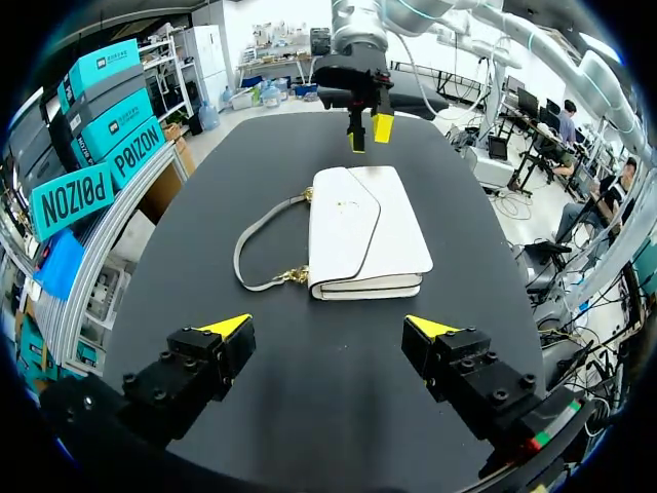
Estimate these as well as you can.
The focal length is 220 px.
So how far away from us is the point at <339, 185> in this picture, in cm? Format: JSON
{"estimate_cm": 31.4}

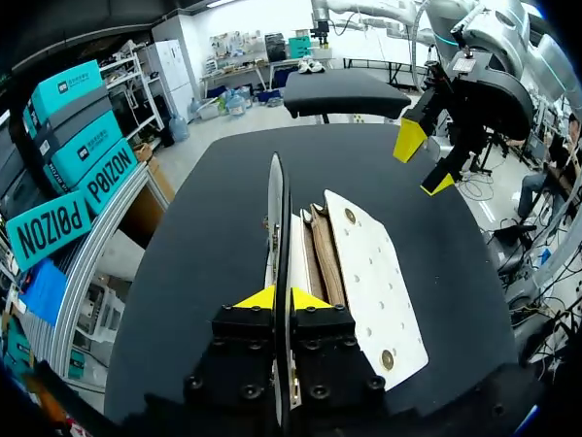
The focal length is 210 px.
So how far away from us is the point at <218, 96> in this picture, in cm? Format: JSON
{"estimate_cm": 376.6}

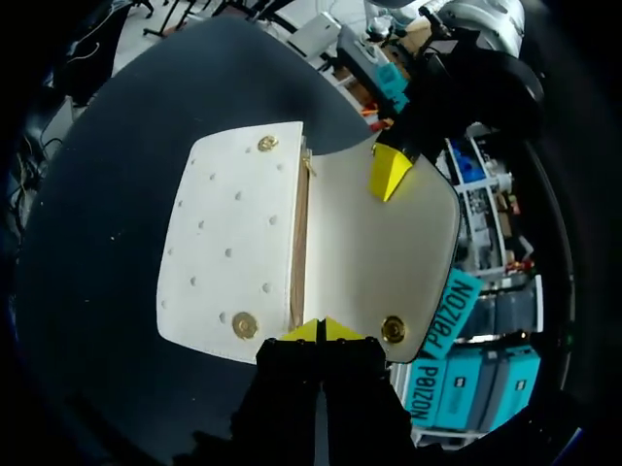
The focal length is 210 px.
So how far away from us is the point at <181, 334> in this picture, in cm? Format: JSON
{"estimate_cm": 13.4}

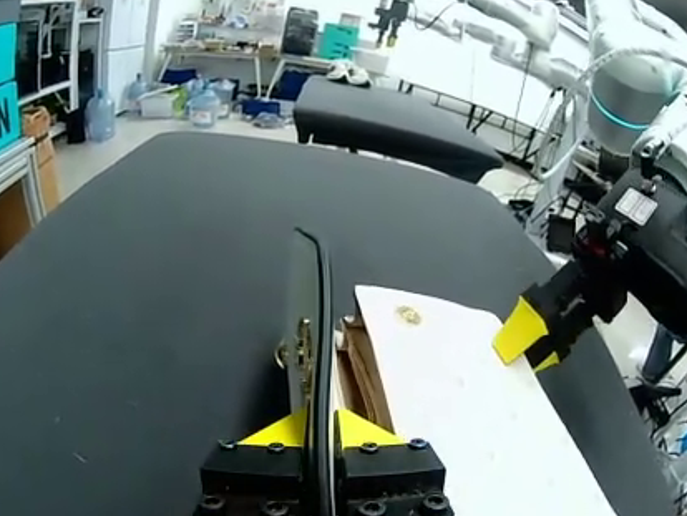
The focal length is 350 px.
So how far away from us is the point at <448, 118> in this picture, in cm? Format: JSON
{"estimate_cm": 150.9}

